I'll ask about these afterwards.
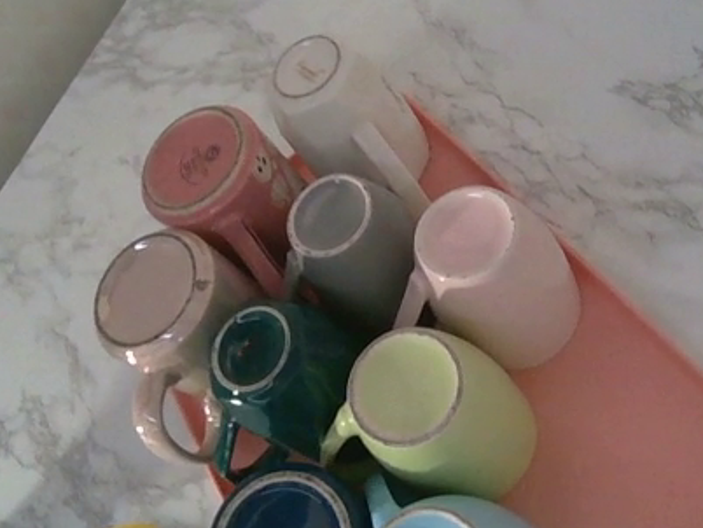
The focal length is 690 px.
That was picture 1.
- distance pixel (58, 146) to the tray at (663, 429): 24.1 in
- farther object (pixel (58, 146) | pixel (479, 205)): pixel (58, 146)
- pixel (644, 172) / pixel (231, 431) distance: 11.5 in
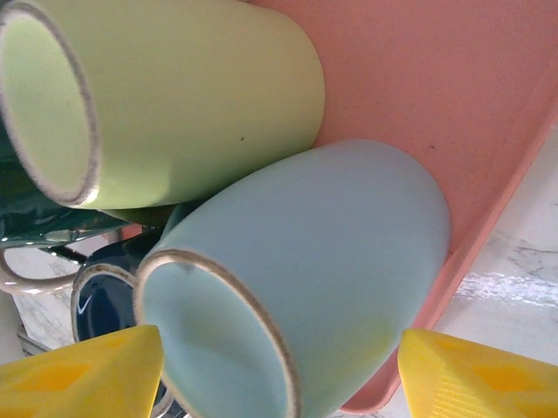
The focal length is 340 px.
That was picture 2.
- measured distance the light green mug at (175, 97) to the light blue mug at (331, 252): 2.5 in
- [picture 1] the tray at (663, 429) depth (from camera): 14.0 in
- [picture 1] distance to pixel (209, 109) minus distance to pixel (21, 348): -6.2 in
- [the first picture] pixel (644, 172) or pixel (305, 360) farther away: pixel (644, 172)
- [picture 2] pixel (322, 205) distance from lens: 3.6 in
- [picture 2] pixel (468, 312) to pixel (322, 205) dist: 4.2 in
